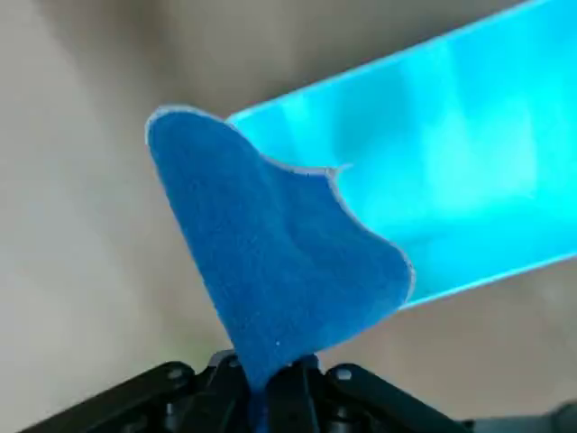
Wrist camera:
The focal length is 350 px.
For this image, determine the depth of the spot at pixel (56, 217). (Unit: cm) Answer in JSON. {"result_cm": 42.7}
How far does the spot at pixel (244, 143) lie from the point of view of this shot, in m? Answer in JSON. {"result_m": 0.209}
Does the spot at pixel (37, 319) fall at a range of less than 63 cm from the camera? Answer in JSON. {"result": true}
